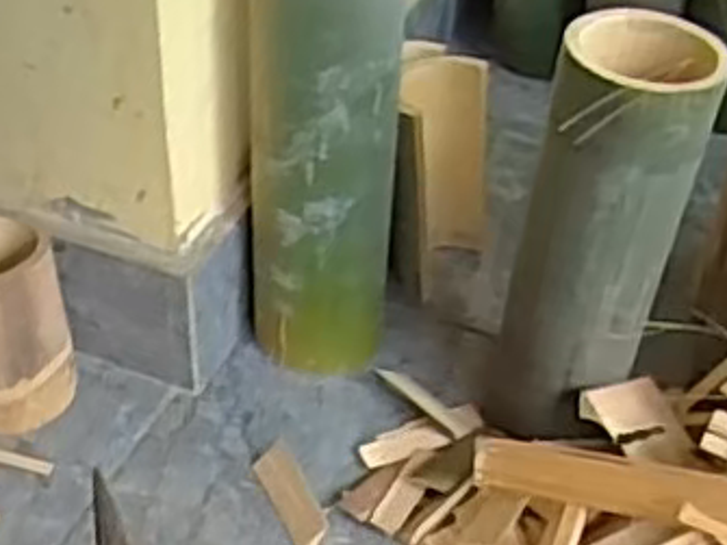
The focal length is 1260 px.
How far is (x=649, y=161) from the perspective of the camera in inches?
25.90

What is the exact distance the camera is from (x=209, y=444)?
0.815m

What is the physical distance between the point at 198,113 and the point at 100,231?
0.346ft

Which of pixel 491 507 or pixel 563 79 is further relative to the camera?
pixel 491 507

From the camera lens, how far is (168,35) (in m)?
0.704

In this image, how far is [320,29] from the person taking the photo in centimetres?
71.5

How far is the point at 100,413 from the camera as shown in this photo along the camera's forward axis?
2.718 feet

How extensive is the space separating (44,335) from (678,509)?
1.284ft

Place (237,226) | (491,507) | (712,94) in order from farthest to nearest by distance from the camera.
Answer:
1. (237,226)
2. (491,507)
3. (712,94)

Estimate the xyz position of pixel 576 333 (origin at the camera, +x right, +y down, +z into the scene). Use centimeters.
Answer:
(12.2, 3.5, 73.7)

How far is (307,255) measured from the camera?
2.636 feet

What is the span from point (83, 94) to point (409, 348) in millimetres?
295

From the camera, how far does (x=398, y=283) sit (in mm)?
920

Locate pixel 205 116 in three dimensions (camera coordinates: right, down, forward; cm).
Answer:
(-9.9, -9.8, 78.3)

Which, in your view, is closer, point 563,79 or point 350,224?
point 563,79

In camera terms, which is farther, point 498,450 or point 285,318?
point 285,318

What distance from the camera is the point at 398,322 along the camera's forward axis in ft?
2.982

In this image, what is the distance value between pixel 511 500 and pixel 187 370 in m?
0.229

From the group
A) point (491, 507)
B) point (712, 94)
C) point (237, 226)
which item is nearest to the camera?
point (712, 94)

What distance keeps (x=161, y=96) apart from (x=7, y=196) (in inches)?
6.61

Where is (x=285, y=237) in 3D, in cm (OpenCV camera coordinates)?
(-5.0, -2.2, 80.6)

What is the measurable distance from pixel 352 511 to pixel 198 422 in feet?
0.424

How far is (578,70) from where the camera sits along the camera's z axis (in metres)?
0.657
